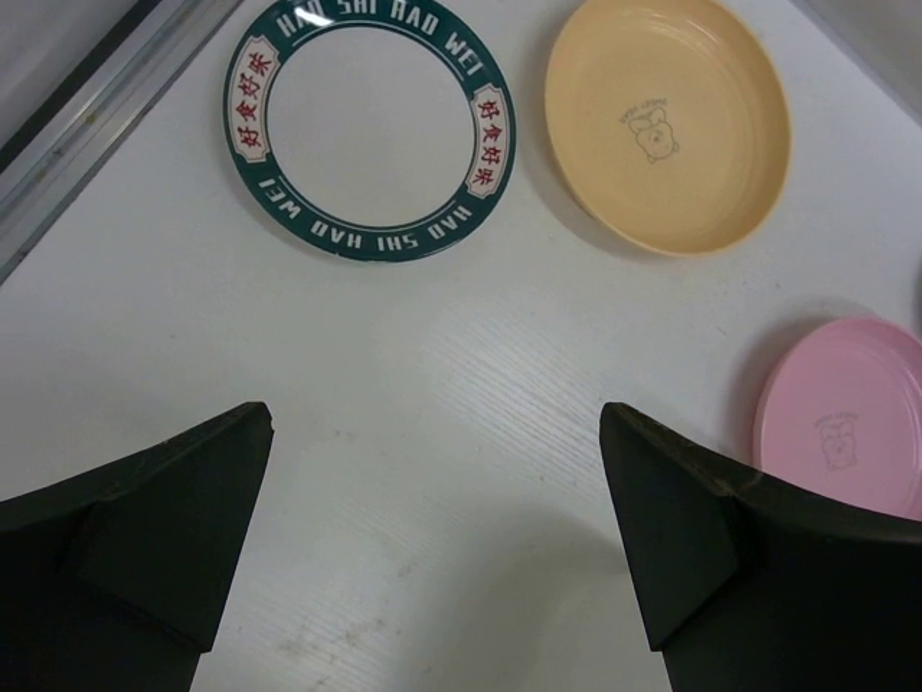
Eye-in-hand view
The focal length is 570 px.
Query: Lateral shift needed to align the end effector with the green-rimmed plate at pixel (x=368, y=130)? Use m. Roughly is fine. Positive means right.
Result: -0.05
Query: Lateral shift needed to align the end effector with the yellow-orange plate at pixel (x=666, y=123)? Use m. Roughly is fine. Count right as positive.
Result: 0.16
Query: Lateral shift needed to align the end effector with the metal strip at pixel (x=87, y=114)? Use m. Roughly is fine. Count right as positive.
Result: -0.21
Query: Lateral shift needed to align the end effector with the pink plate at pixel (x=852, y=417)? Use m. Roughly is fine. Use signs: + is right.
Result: 0.31
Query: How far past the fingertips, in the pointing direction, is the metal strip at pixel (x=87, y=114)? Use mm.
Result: 227
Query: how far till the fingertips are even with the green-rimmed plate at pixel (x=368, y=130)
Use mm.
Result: 251
